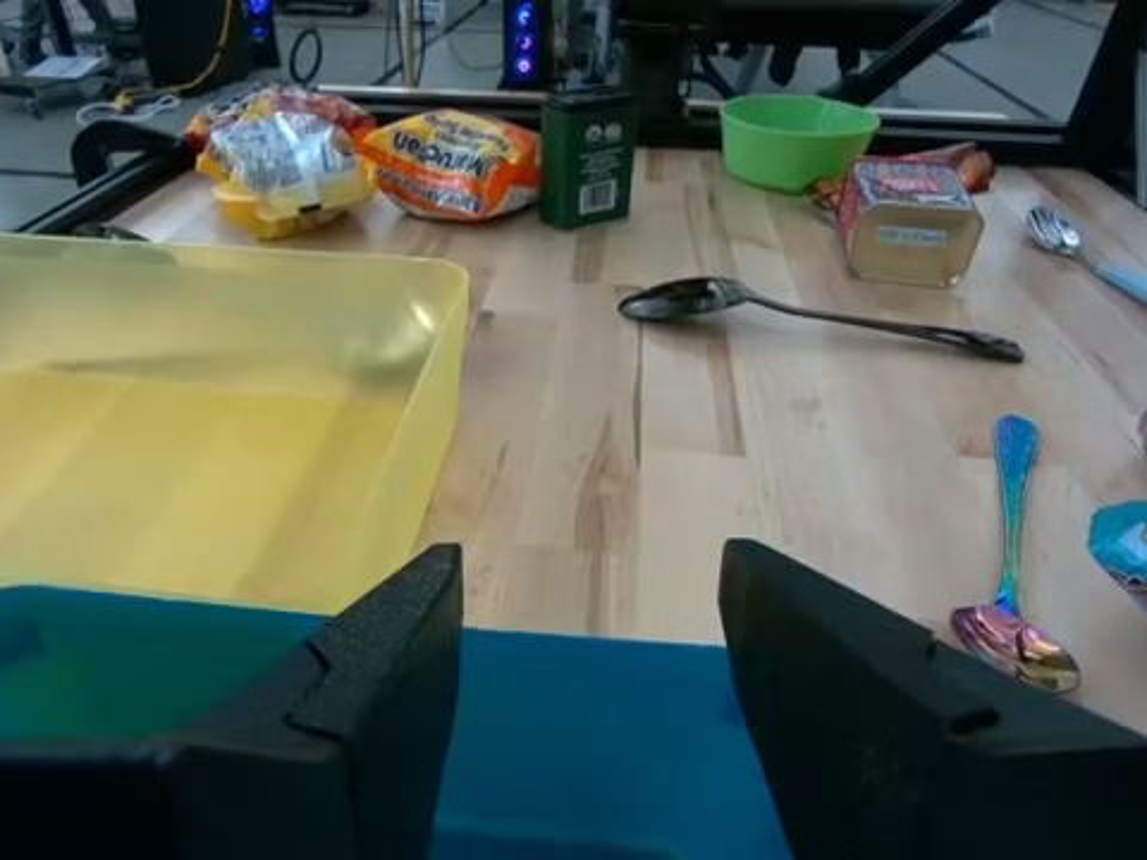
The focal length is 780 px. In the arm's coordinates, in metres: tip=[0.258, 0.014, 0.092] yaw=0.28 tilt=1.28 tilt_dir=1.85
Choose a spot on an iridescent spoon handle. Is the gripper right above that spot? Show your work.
Iridescent spoon handle: pixel (1011, 431)
Where the gripper would land: below the image
Gap right in the image ≈ 0.202 m
Gap up in the image ≈ 0.195 m
Image right, in the arm's axes = (cos(yaw), sin(yaw)) = (cos(0.28), sin(0.28)) = (0.961, 0.276)
Image up, in the arm's axes = (-sin(yaw), cos(yaw)) = (-0.276, 0.961)
Move = gap right × image right + gap up × image up = 0.202 × (0.961, 0.276) + 0.195 × (-0.276, 0.961) = (0.140, 0.243) m
Goal = tip + move = (0.258, 0.014) + (0.140, 0.243) = (0.398, 0.257) m
Distance to move = √(0.140² + 0.243²) = 0.280 m
Lined up (within 0.02 m)? 0.280 ≥ 0.02, so no
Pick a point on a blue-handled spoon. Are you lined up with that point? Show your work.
Blue-handled spoon: pixel (1007, 643)
Where the gripper would land: below the image
Gap right in the image ≈ 0.138 m
Gap up in the image ≈ 0.076 m
Image right, in the arm's axes = (cos(yaw), sin(yaw)) = (cos(0.28), sin(0.28)) = (0.961, 0.276)
Image up, in the arm's axes = (-sin(yaw), cos(yaw)) = (-0.276, 0.961)
Move = gap right × image right + gap up × image up = 0.138 × (0.961, 0.276) + 0.076 × (-0.276, 0.961) = (0.112, 0.111) m
Goal = tip + move = (0.258, 0.014) + (0.112, 0.111) = (0.370, 0.125) m
Distance to move = √(0.112² + 0.111²) = 0.158 m
Lined up (within 0.02 m)? 0.158 ≥ 0.02, so no
